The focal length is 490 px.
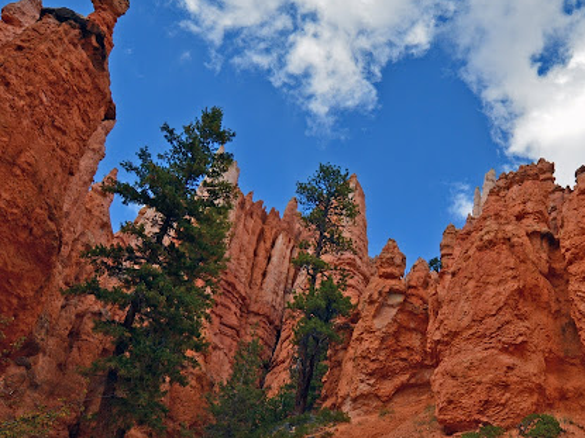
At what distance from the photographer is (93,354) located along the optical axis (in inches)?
1288

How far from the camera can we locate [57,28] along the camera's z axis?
2303 centimetres

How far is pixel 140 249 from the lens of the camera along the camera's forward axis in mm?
22582

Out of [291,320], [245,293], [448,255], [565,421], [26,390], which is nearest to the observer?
[565,421]

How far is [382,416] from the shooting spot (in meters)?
25.1

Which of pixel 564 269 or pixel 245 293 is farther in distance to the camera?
pixel 245 293

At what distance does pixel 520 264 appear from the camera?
22089mm

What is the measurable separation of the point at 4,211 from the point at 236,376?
16.2m

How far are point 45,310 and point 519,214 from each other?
25.7 m

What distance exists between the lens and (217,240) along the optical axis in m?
24.5

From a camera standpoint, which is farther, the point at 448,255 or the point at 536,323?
the point at 448,255

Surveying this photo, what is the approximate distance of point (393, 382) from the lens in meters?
26.8

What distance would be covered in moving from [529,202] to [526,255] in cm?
516

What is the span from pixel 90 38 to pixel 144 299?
12.4m

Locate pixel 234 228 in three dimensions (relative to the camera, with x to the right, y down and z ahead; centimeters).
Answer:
(-631, 133, 6022)

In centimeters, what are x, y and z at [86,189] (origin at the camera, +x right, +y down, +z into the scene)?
(-1086, -151, 2944)

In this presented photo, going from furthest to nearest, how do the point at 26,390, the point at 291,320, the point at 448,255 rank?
the point at 291,320 → the point at 448,255 → the point at 26,390

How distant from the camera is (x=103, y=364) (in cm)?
1941

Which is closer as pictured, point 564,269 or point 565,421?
point 565,421

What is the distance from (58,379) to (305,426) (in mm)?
15049

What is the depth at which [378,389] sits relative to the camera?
1048 inches

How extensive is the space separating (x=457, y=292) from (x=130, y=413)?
1564 cm

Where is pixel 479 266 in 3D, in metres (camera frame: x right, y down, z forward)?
(9.46, 2.42, 23.14)
